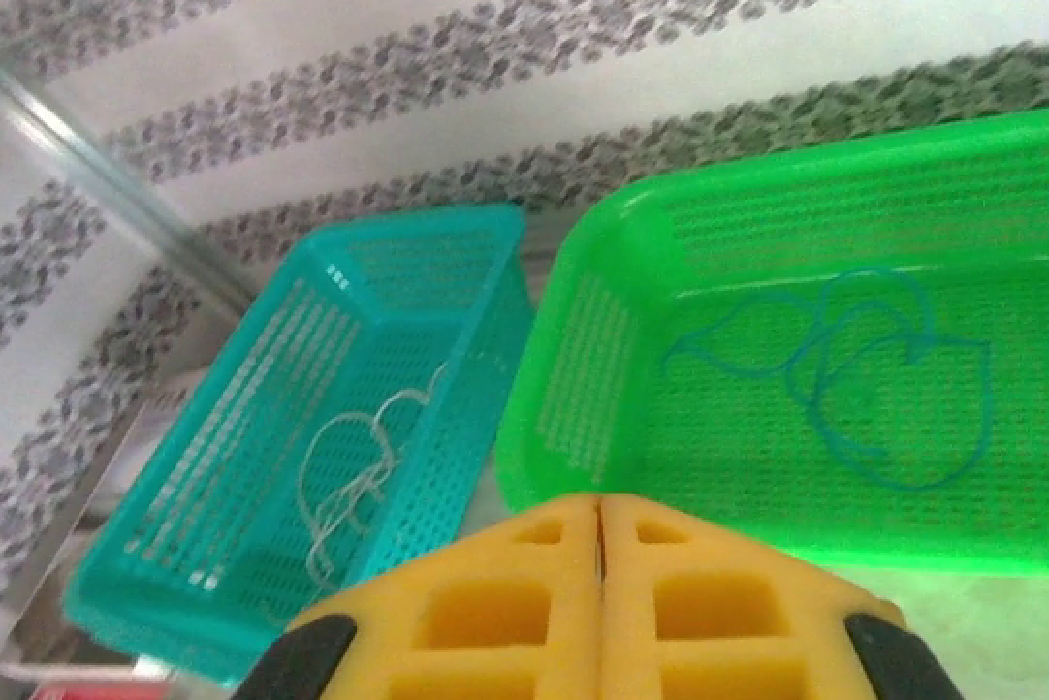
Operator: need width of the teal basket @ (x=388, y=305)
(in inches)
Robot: 14.0
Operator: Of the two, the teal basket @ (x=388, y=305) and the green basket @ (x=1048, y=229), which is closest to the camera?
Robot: green basket
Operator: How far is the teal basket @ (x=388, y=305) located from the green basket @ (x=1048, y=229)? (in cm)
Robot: 54.3
